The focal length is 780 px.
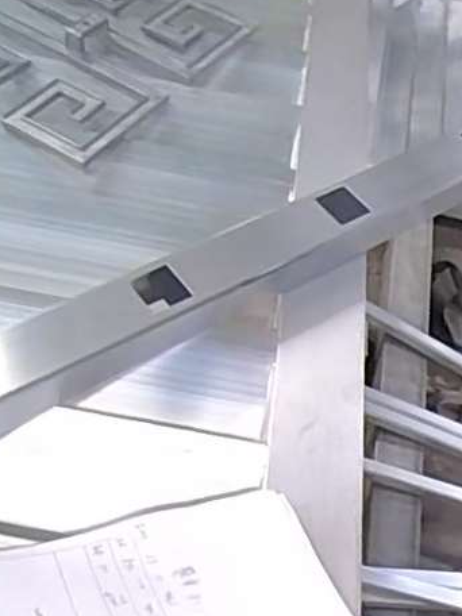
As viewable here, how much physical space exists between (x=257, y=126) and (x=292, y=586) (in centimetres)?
36.4

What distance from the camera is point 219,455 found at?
405mm

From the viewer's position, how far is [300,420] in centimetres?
42.0

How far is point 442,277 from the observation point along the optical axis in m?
1.50

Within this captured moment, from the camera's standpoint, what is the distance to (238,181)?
54.7 centimetres

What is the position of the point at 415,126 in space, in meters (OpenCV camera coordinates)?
(0.642, -0.630, 2.814)

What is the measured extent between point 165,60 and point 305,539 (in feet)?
1.31

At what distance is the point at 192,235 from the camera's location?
0.50 m

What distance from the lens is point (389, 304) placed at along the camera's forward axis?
1.43 metres

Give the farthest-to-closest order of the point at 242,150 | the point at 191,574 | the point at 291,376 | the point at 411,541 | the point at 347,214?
1. the point at 411,541
2. the point at 242,150
3. the point at 347,214
4. the point at 291,376
5. the point at 191,574

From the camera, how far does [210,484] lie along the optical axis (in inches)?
15.67

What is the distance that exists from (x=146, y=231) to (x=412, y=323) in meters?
0.99

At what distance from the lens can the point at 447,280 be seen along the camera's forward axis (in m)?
1.51

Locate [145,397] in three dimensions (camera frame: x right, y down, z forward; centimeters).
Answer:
(-4.8, 5.0, 43.7)

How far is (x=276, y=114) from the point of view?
0.60m

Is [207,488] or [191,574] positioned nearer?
[191,574]

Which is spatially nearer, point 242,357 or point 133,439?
point 133,439

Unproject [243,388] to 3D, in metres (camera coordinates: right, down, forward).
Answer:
(0.007, 0.046, 0.445)

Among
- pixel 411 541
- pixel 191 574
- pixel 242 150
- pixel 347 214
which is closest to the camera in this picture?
pixel 191 574

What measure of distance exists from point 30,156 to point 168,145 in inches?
3.81

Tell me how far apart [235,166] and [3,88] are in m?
0.19

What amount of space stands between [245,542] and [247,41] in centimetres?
43.2

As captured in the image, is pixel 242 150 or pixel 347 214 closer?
pixel 347 214
